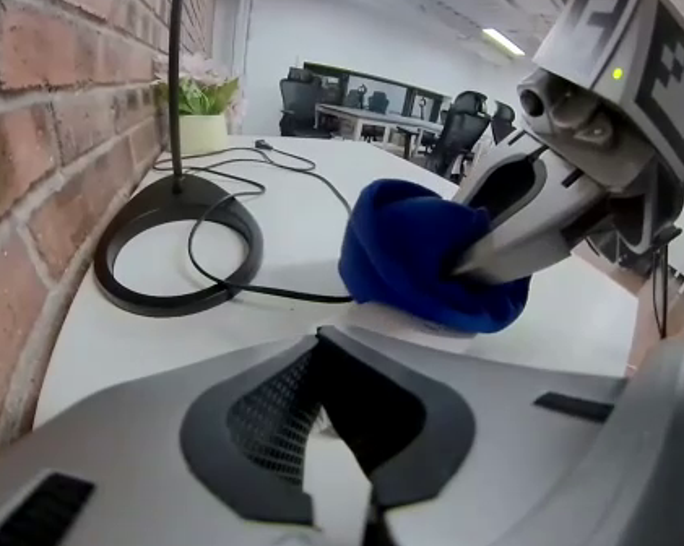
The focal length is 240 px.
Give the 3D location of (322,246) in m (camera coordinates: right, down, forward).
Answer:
(-0.018, -0.026, 0.237)

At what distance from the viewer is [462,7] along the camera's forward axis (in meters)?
2.177

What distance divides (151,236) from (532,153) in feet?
1.005

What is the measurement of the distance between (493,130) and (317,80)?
6.867 feet

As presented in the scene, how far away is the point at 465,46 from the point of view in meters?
3.232

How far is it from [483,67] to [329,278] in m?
6.281

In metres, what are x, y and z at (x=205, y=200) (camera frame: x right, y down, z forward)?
(-0.145, -0.072, 0.227)

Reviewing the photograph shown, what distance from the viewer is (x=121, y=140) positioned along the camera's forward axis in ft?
0.627

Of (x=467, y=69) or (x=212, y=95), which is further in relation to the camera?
(x=467, y=69)

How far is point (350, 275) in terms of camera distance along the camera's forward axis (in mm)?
144

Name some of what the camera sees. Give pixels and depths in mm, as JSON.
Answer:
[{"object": "power strip", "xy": [402, 320], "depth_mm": 134}]

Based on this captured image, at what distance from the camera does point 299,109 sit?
7.949 ft

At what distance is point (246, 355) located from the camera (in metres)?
0.094

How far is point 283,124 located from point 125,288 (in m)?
2.865

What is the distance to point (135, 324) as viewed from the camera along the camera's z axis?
5.01 inches

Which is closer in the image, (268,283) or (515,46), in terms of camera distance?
(268,283)

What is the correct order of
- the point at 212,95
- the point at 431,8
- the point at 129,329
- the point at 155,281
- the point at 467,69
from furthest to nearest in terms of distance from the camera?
1. the point at 467,69
2. the point at 431,8
3. the point at 212,95
4. the point at 155,281
5. the point at 129,329

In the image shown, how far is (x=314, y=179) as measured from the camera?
376 millimetres
